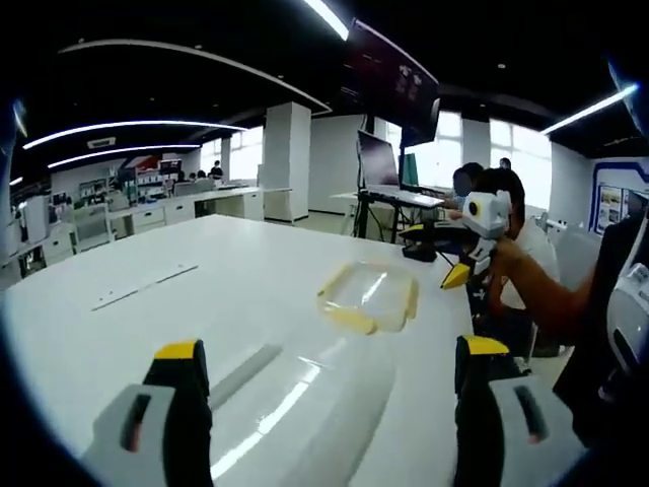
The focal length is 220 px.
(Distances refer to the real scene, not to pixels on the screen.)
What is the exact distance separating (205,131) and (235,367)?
7.03 meters

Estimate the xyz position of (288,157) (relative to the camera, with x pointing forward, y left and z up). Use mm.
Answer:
(4014, 837, 1699)

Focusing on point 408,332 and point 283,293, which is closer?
point 408,332

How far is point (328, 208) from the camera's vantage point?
5.14 meters

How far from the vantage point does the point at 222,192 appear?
3039 mm

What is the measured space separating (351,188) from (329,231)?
165.1 cm

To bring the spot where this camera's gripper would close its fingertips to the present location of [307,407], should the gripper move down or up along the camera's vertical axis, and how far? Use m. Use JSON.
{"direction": "down", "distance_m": 0.109}

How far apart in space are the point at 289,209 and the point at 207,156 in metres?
4.13

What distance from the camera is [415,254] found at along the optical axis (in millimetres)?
544

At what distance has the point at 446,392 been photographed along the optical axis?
0.539ft

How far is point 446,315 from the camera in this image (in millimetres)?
303

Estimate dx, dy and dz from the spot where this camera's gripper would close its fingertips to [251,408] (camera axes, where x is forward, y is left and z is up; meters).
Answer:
(0.026, 0.073, -0.110)

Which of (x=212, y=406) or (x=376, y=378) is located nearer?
(x=212, y=406)

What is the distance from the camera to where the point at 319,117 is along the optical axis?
4.68 metres

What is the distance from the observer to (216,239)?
65.7 centimetres

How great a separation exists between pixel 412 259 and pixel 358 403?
439mm

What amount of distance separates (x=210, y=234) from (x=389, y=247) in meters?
0.63

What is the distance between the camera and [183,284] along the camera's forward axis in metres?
0.36

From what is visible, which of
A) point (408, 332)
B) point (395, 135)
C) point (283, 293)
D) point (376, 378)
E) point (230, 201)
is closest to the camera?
point (376, 378)

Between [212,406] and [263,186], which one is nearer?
[212,406]

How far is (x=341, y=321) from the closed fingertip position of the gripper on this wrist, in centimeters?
18.6

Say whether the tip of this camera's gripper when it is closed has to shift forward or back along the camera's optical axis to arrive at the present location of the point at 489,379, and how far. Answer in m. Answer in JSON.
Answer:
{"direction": "back", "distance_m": 0.073}

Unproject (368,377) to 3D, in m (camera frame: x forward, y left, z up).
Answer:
(0.199, -0.042, -0.149)

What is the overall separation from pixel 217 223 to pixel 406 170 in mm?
1325

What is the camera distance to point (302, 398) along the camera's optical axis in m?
0.17

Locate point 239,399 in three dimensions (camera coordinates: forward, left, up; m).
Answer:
(0.158, 0.091, -0.158)

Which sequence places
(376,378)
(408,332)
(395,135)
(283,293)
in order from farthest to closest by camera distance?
(395,135)
(283,293)
(408,332)
(376,378)
